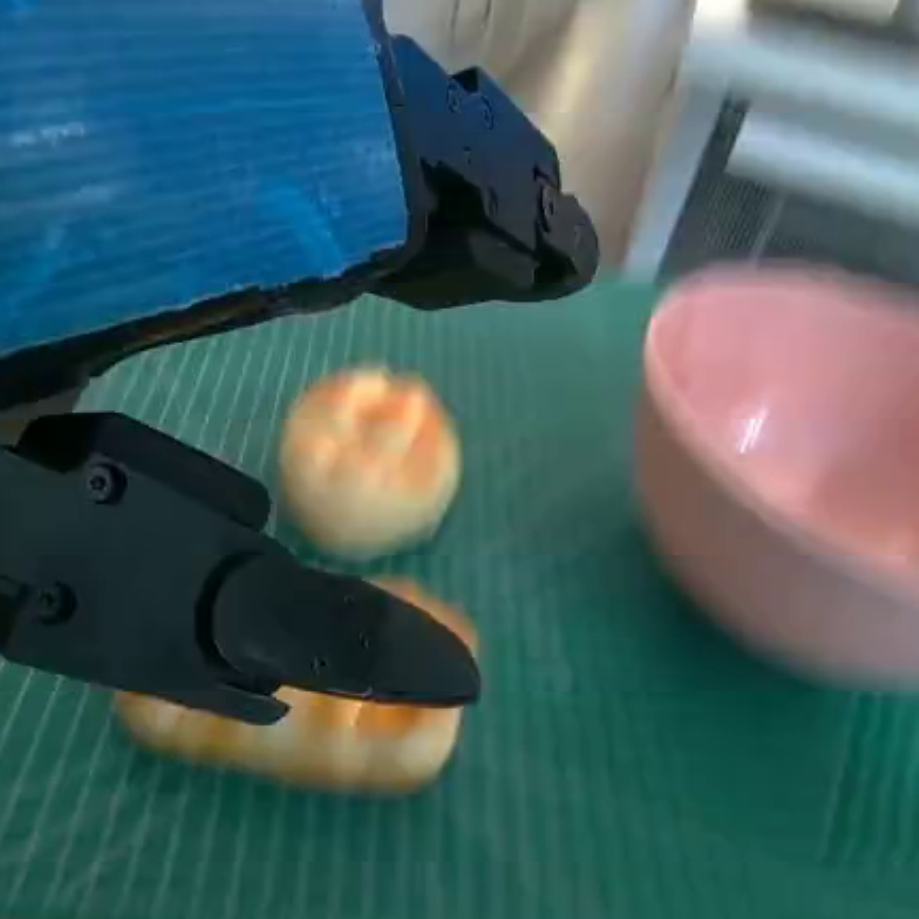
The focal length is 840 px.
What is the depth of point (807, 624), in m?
0.268
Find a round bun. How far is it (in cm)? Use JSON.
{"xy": [369, 458], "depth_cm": 31.3}
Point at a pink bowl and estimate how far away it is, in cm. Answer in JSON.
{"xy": [856, 498], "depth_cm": 39.8}
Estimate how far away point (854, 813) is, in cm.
28.4
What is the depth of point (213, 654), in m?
0.094
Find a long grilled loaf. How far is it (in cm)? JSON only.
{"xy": [307, 734], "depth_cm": 24.1}
